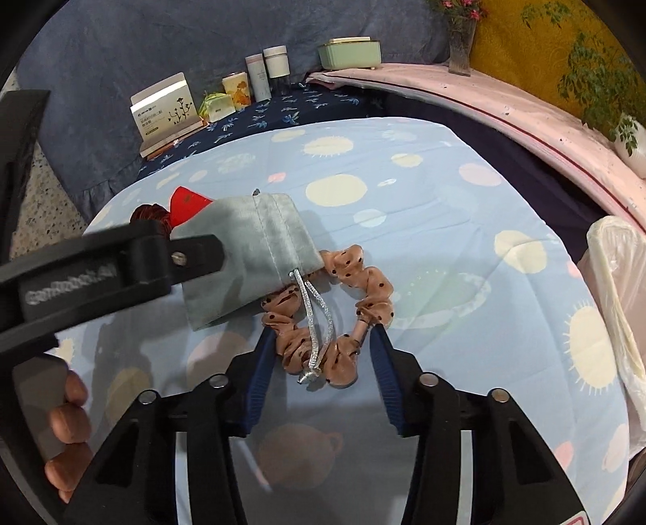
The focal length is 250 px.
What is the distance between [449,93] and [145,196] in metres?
0.558

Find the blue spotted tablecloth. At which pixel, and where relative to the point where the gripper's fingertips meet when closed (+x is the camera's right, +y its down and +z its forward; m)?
(424, 226), offset (0.071, -0.069, 0.041)

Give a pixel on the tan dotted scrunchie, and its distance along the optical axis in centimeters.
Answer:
[335, 311], 13.8 centimeters

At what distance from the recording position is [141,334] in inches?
5.68

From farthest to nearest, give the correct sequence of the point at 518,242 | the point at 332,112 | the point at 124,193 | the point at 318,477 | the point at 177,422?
the point at 332,112 > the point at 124,193 > the point at 518,242 > the point at 318,477 > the point at 177,422

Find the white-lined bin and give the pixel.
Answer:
(618, 282)

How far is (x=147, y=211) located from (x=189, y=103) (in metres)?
0.704

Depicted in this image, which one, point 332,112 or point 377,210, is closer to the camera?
point 377,210

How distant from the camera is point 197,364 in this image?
127 mm

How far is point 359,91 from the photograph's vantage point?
23.07 inches

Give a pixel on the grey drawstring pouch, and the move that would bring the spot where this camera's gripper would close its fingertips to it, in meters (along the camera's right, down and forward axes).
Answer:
(250,258), offset (-0.042, -0.044, 0.006)

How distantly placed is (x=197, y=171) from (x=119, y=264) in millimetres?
311

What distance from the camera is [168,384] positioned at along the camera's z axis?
0.393 ft

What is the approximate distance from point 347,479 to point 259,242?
12.9 cm

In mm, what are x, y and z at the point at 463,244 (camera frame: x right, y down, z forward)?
(96, -19, 154)

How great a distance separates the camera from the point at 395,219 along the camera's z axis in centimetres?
17.8

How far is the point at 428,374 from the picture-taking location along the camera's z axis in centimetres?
7.6

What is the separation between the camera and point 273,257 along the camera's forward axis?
0.432ft

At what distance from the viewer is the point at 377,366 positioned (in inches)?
3.95

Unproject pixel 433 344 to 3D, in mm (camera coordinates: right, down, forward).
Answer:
(56, 38, 117)

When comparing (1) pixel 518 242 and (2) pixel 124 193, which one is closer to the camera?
(1) pixel 518 242
